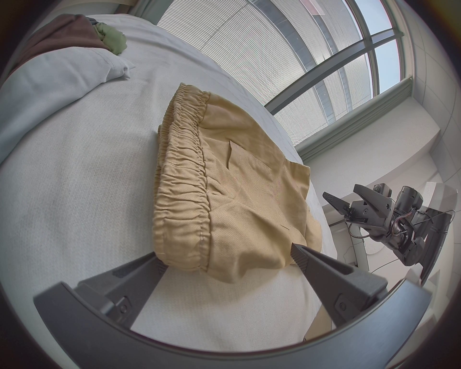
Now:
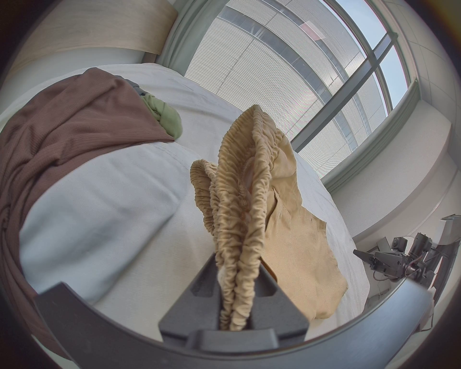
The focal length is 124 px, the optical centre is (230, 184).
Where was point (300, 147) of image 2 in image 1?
[275, 109]
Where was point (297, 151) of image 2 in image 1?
[272, 113]
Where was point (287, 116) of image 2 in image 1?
[265, 75]
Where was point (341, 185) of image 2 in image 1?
[313, 156]
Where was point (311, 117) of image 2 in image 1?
[291, 81]
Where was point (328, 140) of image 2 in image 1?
[306, 107]
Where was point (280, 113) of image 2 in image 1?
[258, 72]
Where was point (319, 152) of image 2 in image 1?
[295, 118]
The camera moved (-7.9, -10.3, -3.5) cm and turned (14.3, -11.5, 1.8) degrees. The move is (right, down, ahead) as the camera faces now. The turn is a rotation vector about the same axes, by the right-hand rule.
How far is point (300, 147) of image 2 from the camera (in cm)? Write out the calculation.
In image 1: (275, 109)
Lens distortion: too large to triangulate
Estimated depth: about 125.1 cm
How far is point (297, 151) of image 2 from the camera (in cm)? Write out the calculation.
In image 1: (272, 113)
Lens distortion: too large to triangulate
Estimated depth: about 127.9 cm
